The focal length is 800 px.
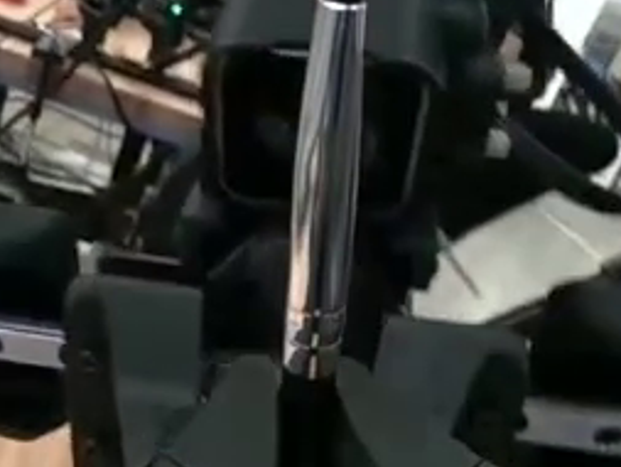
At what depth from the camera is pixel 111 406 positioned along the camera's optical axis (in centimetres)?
16.4

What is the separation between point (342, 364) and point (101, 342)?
7.4cm

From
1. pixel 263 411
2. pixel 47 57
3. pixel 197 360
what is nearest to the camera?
pixel 263 411

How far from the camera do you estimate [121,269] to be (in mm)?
183

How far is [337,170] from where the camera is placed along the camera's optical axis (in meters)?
0.094

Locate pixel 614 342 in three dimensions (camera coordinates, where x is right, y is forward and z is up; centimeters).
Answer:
(6.2, 16.9, -2.3)

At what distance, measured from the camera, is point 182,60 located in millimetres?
1718

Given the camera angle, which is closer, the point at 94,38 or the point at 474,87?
the point at 474,87

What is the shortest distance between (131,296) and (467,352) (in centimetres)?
6.8

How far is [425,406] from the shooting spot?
15.4 cm

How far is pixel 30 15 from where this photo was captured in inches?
65.31

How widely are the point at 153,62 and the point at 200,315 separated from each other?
1.558 m

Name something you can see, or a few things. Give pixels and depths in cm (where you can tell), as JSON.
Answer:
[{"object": "silver ferrule", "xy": [298, 360], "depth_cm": 9.8}, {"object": "makeup brush", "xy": [322, 38]}]

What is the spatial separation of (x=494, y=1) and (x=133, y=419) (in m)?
0.147

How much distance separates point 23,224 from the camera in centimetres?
17.8

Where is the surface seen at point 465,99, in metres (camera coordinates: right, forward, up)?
(0.032, 0.172, 0.028)

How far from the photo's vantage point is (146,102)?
150.8 cm

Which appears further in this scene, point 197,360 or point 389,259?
point 389,259
